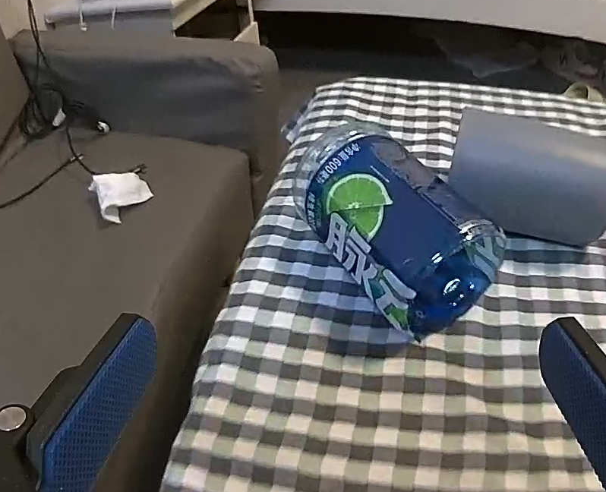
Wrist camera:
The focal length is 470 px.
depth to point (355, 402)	21.4 centimeters
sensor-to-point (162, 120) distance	74.5 centimeters
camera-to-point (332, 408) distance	21.3 centimeters
